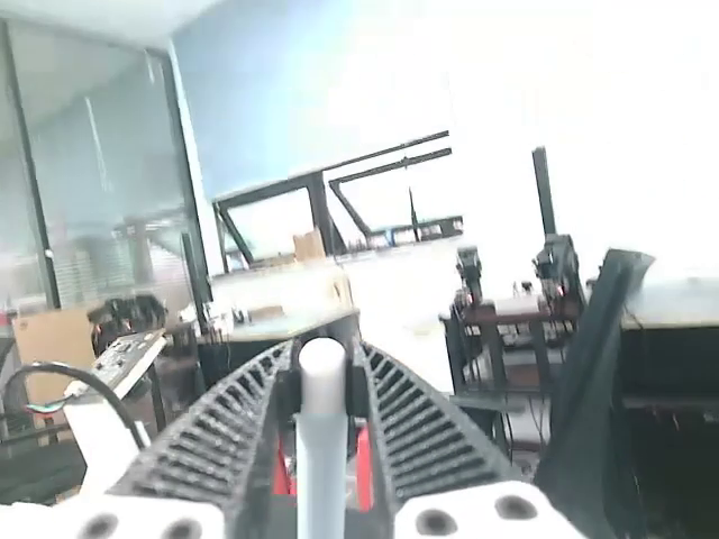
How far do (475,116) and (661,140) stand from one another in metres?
0.625

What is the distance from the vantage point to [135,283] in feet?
9.207

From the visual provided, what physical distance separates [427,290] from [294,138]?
1004 millimetres

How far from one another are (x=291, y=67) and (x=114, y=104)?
106.5 centimetres

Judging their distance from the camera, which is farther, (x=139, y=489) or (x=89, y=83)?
(x=89, y=83)

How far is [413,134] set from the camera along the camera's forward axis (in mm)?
2097

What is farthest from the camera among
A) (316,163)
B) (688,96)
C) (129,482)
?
(316,163)

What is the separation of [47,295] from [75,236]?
332 mm

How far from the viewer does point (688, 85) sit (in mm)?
1485

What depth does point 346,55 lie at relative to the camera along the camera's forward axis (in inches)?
89.36

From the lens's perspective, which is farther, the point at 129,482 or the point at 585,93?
the point at 585,93

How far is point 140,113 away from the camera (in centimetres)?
288.1

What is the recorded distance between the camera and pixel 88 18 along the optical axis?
2714 millimetres

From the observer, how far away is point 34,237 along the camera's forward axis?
2546 mm

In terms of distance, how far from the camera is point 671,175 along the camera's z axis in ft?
5.016

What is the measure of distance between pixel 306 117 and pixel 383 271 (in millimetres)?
834

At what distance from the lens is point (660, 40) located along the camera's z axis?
152.1 centimetres

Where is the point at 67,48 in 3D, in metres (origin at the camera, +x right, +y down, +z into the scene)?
(-1.498, -1.123, 2.686)

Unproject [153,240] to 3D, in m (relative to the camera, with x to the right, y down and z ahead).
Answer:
(-1.123, -0.121, 2.876)

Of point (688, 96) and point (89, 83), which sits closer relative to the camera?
point (688, 96)

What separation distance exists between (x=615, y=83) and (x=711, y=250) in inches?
23.06

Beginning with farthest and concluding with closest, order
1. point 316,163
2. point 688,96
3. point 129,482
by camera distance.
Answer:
point 316,163
point 688,96
point 129,482

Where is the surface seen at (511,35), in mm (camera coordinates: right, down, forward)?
(560, -801, 1807)
